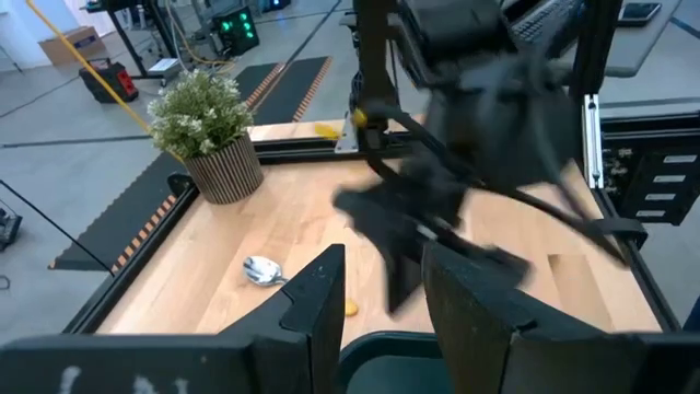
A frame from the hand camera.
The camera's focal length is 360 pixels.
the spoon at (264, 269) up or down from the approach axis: down
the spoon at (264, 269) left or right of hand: left
